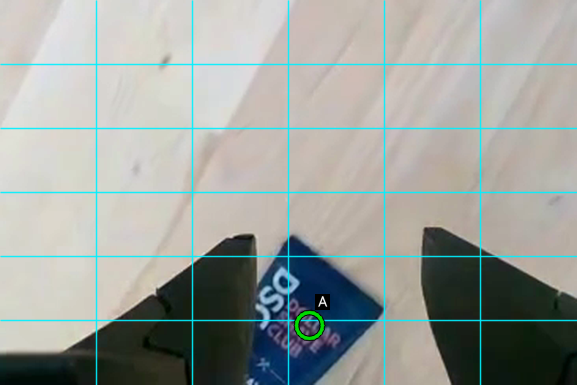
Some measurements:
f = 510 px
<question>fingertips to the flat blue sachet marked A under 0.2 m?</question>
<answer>yes</answer>
